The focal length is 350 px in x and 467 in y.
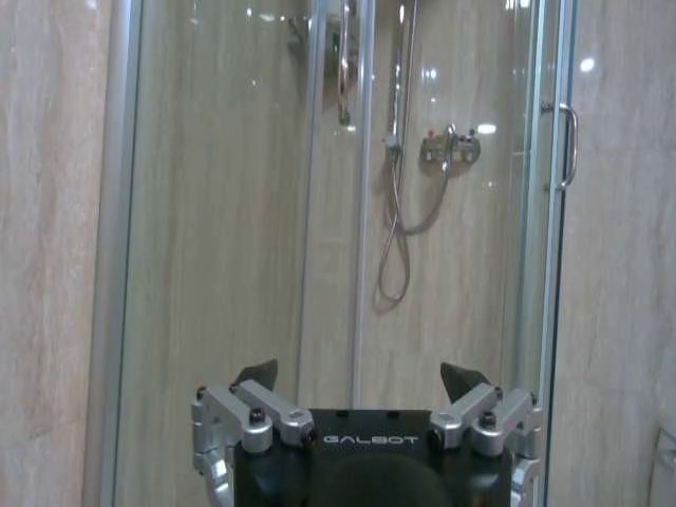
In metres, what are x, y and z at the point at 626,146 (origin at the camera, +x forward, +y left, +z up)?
(1.095, -0.906, 0.256)

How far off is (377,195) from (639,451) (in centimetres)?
100.1

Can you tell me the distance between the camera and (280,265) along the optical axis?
0.577m

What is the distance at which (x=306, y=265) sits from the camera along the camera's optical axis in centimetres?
56.7

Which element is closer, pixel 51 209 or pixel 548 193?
pixel 51 209

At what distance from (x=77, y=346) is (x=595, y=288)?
136.5 cm

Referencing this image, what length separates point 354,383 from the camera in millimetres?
570

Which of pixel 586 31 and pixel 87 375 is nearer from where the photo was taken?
pixel 87 375

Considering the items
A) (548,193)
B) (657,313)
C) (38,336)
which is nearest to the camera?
(38,336)

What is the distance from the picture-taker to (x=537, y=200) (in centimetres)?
82.0

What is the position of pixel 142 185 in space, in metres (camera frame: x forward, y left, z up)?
(0.645, 0.376, 0.096)

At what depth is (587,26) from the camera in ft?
3.714

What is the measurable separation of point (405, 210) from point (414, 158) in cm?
14.6

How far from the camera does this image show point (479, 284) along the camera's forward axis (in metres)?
1.185

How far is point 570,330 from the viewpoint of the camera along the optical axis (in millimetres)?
1114

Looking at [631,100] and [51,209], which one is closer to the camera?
[51,209]

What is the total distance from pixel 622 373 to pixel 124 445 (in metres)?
1.350

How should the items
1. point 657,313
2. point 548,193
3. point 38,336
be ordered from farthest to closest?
1. point 657,313
2. point 548,193
3. point 38,336

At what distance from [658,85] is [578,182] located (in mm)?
319

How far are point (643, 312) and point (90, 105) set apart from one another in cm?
148.5

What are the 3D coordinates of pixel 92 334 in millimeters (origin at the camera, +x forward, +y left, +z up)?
(604, 441, -107)

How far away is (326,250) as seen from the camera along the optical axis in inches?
22.01

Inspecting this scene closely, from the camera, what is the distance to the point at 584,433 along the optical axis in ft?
3.574
